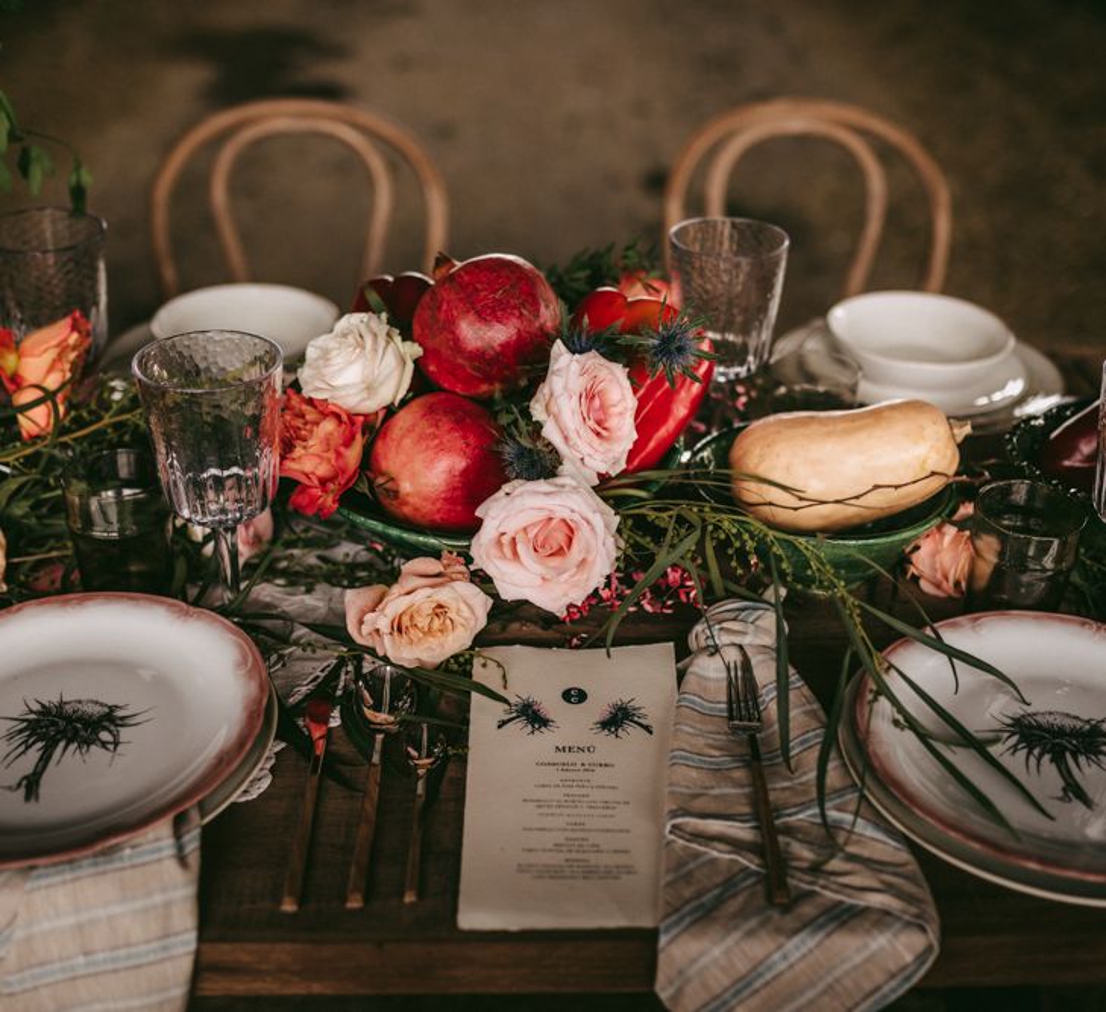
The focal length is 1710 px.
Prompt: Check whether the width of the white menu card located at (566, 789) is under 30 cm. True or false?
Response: True

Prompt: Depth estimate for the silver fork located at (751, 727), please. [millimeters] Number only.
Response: 1106

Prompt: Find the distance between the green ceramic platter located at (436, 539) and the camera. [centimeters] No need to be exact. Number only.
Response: 118

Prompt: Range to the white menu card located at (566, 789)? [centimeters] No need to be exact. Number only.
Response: 108

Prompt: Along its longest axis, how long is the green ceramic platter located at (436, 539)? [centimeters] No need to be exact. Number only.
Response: 24

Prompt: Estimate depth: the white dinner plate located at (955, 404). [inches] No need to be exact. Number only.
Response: 58

